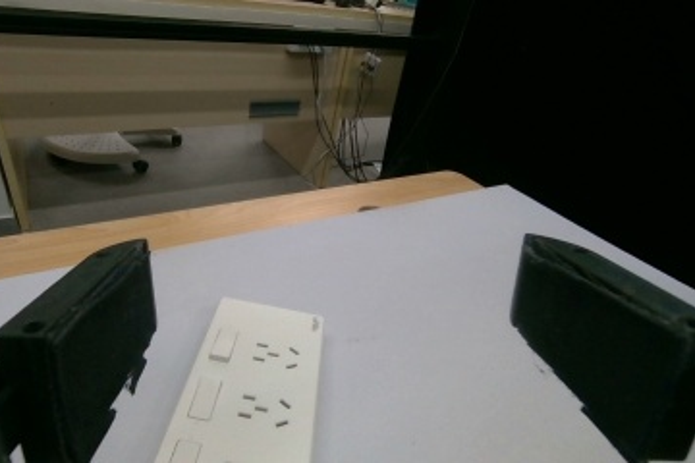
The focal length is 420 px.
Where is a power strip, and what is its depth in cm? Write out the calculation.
Location: (242, 419)
Endpoints: (187, 379), (316, 391)
Apparent size = √((316 - 187)² + (391 - 379)²) = 130 px
Real size ≈ 8.4 cm
Distance from the camera = focal length × real size / apparent size = 420 × 8.4 / 130 = 27.1 cm
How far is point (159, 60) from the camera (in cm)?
130.7
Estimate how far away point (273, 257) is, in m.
0.426
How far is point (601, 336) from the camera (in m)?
0.072
